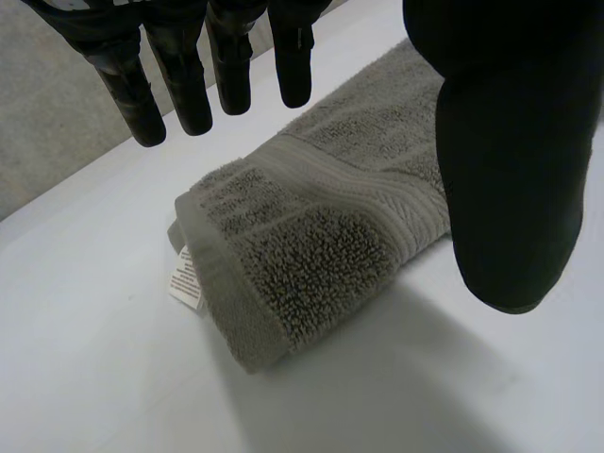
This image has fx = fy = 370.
Operator: Find the depth of pixel [21, 124]. In centimetres, please.
Robot: 54.3 cm
Operator: Quick one: depth of the small white label near [186, 277]? In centimetres, please.
Robot: 22.8 cm
Operator: Estimate how far from the lens pixel [171, 250] is. In centimetres, please.
Robot: 26.5 cm
Operator: Depth of pixel [92, 334] from the viewer? In centimetres, please.
Robot: 23.0 cm
Operator: i need the depth for pixel [37, 220]
In centimetres, please.
Robot: 48.1 cm
Operator: Estimate depth: pixel [61, 88]. In centimetres, please.
Robot: 54.7 cm
Operator: Let me check the distance from the small white label near [186, 277] to pixel [91, 176]. In centimetres, please.
Robot: 39.9 cm
